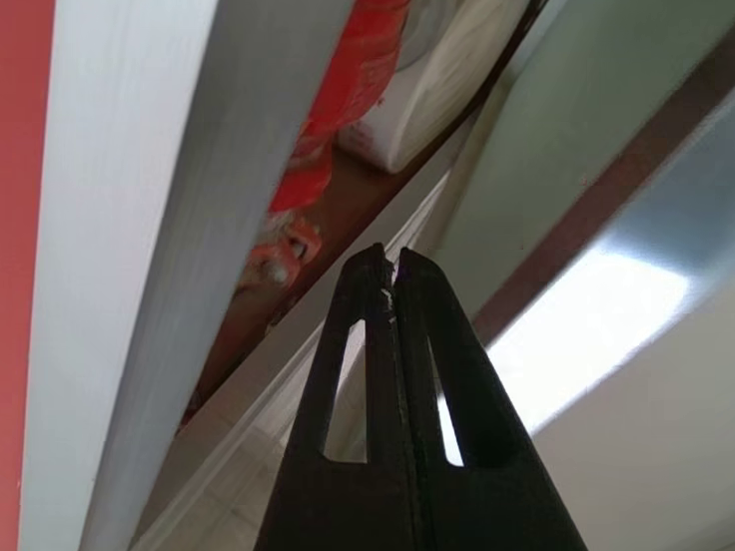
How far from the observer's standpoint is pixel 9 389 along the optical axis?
16.1 cm

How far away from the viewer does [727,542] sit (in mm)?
1009

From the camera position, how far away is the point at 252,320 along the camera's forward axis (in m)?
0.425

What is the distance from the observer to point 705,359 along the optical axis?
2.716 ft

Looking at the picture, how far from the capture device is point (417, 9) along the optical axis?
37.2 cm

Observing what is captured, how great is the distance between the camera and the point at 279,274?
42.2cm

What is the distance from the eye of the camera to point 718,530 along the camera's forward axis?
3.277 feet

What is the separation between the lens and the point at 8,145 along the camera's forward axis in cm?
11.1

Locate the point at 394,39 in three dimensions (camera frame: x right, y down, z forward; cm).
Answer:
(1.4, -11.6, 32.8)

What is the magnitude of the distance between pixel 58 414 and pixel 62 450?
0.017 metres

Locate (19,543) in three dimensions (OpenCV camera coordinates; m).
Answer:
(-0.119, 0.092, 0.218)

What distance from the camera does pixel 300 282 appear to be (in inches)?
17.81

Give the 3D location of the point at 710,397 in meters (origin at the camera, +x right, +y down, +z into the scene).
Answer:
(0.438, 0.156, 0.857)
